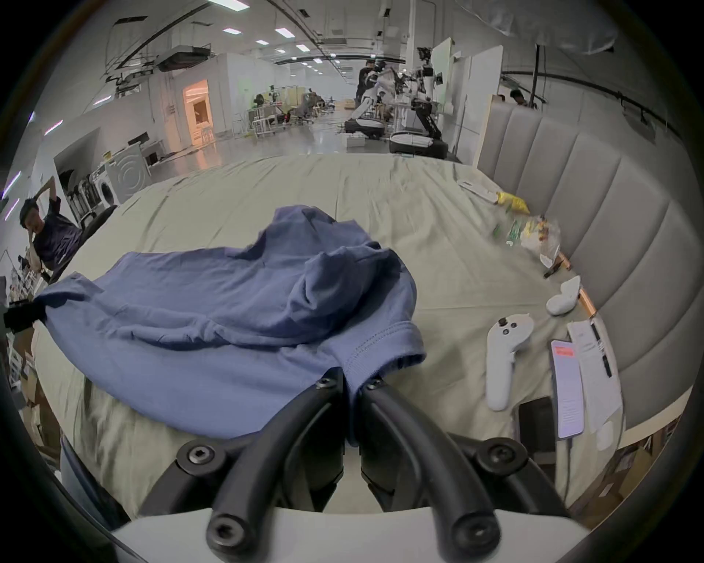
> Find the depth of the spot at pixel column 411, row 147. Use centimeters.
Around 197.2 cm.
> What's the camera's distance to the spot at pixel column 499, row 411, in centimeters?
17.6 cm from the camera.
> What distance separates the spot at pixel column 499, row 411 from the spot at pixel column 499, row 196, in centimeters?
Roughly 60.7 cm.
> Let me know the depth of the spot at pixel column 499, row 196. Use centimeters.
Roughly 50.8 cm from the viewpoint.
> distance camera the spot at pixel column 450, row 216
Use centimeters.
It's 43.2 cm away.
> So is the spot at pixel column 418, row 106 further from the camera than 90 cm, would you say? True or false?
true
